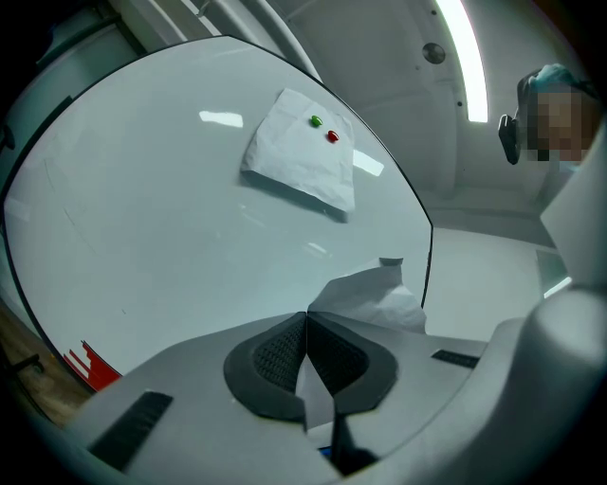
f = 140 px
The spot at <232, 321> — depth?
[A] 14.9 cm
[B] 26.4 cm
[A] 14.9 cm
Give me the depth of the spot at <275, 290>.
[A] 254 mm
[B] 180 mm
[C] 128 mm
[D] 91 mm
[B] 180 mm
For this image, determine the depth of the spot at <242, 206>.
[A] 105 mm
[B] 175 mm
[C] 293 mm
[B] 175 mm
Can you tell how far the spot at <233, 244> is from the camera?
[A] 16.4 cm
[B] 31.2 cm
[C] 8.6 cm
[A] 16.4 cm
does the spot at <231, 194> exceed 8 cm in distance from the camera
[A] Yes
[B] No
[A] Yes
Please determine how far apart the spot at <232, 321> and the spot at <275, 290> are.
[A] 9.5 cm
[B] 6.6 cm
[B] 6.6 cm
